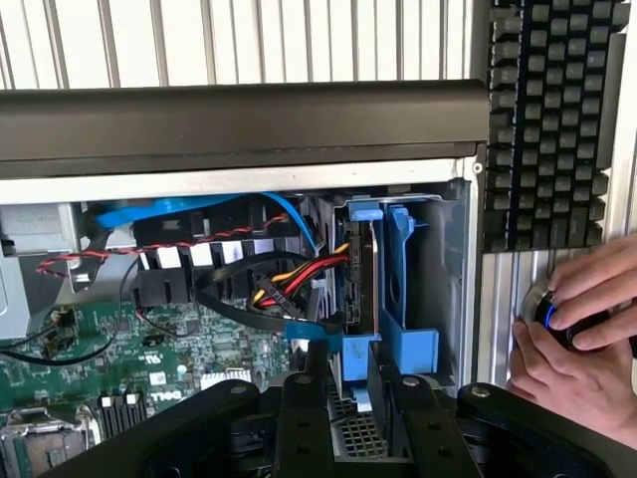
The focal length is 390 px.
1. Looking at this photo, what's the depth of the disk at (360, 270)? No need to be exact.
About 21 cm from the camera.
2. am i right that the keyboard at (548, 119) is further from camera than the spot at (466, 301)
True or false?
true
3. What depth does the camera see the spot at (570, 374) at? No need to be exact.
The depth is 38 cm.
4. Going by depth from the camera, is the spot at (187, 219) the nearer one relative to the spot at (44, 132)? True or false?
false
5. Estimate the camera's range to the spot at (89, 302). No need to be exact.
The depth is 34 cm.
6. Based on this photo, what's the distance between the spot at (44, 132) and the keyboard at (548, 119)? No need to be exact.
The distance is about 36 cm.
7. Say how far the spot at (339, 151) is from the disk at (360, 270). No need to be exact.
Somewhere around 7 cm.
